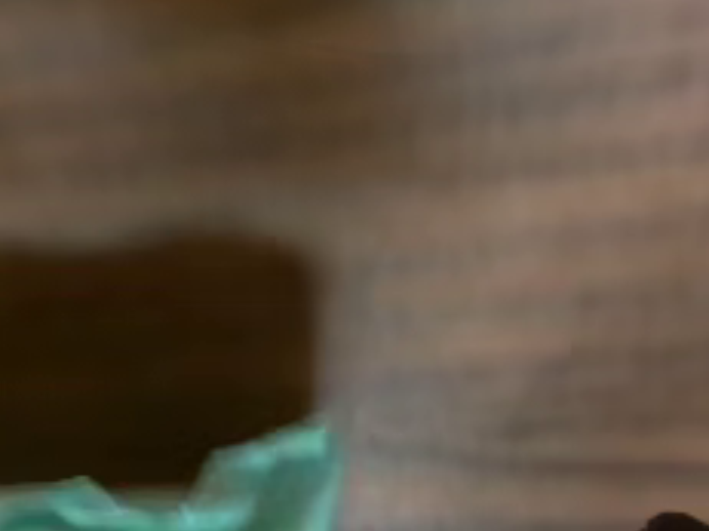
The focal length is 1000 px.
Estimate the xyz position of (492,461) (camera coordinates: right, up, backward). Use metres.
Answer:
(0.017, -0.025, -0.136)

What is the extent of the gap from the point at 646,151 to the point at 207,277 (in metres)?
0.05

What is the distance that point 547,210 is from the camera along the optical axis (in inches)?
4.95

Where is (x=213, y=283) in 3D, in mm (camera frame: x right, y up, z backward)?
(-18, -2, -125)

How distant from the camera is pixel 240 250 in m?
0.12

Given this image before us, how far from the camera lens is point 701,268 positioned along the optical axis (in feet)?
0.43

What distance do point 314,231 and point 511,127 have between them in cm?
2.6

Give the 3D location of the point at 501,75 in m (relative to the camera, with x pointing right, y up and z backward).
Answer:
(0.017, 0.022, -0.120)

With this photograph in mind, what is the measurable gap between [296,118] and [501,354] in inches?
1.57

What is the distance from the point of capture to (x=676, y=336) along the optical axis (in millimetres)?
133

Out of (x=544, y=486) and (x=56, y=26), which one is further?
(x=544, y=486)

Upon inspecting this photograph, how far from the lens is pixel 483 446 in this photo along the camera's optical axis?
13.6 centimetres

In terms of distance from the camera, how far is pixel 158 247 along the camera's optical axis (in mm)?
123

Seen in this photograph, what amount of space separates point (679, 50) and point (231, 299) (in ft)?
0.20

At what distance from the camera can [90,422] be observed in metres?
0.13

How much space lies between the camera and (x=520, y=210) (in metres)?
0.12

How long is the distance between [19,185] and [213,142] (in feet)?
0.08

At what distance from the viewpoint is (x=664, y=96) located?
122 mm
